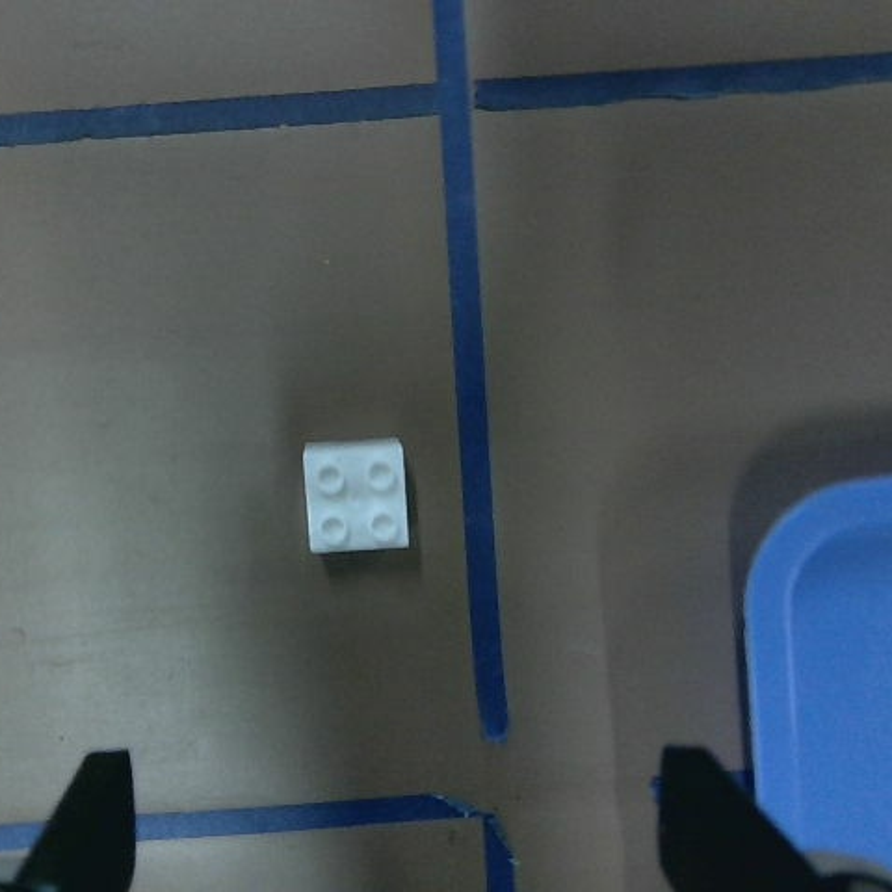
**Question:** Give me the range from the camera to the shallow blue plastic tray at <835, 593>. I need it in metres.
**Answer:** 0.296 metres

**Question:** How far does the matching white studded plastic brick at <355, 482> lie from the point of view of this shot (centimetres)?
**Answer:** 27.7 centimetres

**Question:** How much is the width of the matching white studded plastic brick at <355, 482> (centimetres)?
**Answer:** 3.2 centimetres

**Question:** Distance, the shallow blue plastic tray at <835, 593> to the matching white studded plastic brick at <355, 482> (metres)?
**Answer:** 0.171 metres

